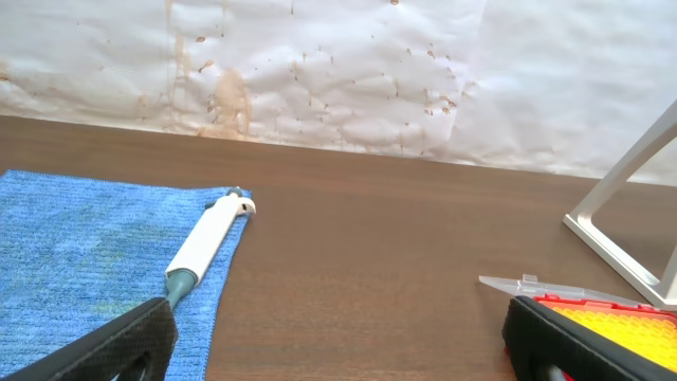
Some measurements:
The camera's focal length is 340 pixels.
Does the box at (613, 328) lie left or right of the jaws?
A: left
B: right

B

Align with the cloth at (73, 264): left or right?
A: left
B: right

A

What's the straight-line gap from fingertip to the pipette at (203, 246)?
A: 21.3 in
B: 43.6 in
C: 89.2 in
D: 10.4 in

D

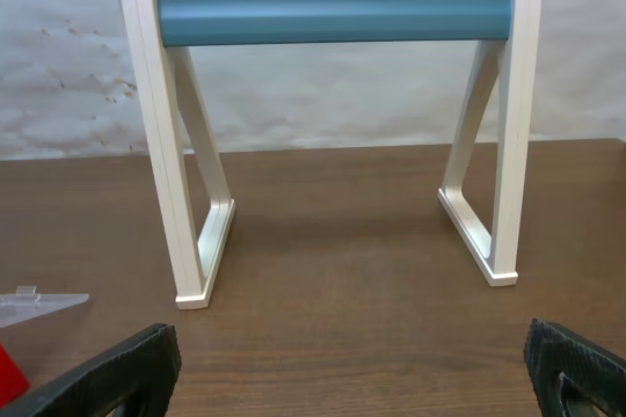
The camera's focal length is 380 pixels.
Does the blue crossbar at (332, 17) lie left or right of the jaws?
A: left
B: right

A

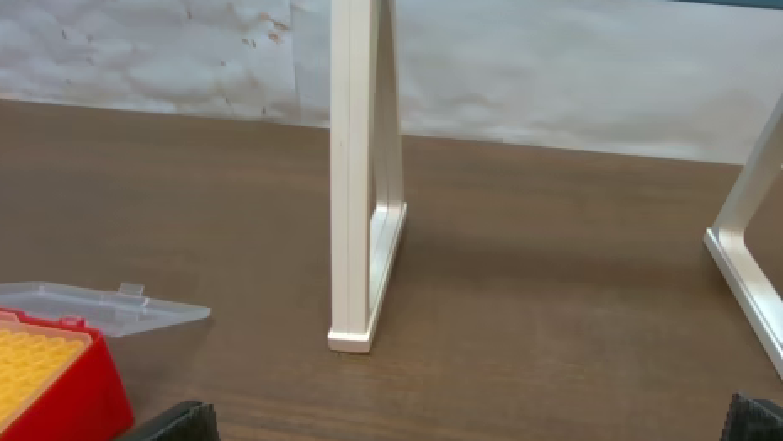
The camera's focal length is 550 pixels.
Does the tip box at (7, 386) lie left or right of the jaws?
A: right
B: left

B

